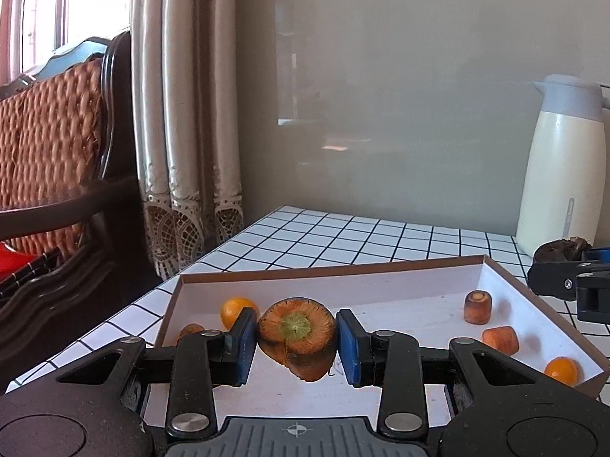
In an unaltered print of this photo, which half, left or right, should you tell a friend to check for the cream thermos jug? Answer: right
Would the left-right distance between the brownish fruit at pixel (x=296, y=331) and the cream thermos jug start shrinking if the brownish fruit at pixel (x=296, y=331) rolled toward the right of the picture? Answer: yes
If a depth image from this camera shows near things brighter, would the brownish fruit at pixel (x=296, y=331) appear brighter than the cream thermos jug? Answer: yes
